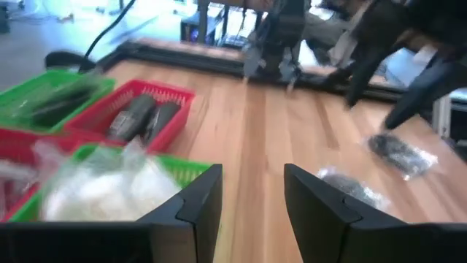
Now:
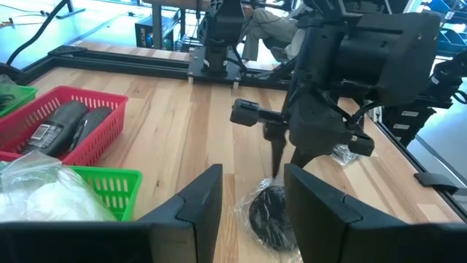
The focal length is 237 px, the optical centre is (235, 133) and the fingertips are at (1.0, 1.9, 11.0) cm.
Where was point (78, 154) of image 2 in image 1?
[155, 144]
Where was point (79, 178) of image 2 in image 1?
[164, 168]
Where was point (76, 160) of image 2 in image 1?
[154, 149]
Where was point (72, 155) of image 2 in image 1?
[151, 144]
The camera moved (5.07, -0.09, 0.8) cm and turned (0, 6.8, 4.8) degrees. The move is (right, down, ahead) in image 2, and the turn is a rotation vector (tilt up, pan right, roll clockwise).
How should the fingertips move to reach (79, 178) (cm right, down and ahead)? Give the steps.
Match in image 1: (164, 168)
Lens distortion: small
Without the rotation = (164, 168) rotated by (0, -6.8, -4.8) degrees = (135, 177)
Disparity in x = 135 − 79 = 56 px
Pixels from centre = 135 − 235 = -100 px
Depth = (focal length × move right − pixels from centre × move ahead) ÷ disparity = (237 × 5.07 − (-100) × 0.8) ÷ 56 = (1201.59 − (-80)) ÷ 56 = 1281.59 ÷ 56 = 22.9 cm
Right of the camera = (x − centre x) × depth ÷ focal length = (79 − 235) × 22.9 ÷ 237 = -15.1 cm
Down from the camera = (y − centre y) × depth ÷ focal length = (178 − 133) × 22.9 ÷ 237 = 4.3 cm
From the fingertips = (right, down, depth) − fingertips = (-15.1, 4.3, 22.9) − (1.0, 1.9, 11.0) = (-16.1, 2.4, 11.9) cm
Would the fingertips close on that exact spot? no
